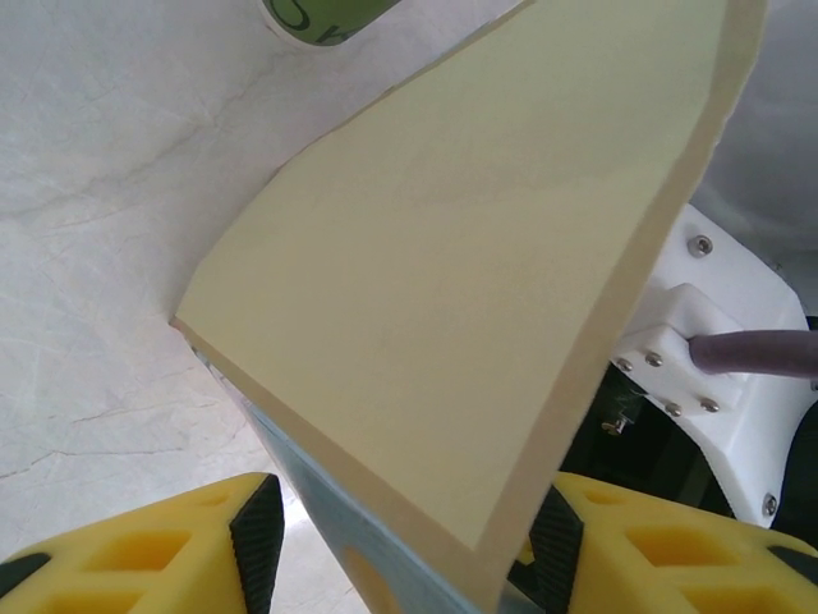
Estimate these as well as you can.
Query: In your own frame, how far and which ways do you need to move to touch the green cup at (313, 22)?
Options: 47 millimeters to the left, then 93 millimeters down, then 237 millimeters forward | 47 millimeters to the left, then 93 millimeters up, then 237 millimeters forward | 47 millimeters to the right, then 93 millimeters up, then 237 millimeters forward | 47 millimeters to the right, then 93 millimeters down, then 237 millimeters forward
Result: 47 millimeters to the left, then 93 millimeters up, then 237 millimeters forward
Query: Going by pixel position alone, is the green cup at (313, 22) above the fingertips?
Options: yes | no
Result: yes
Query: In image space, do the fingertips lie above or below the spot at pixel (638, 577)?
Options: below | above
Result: above
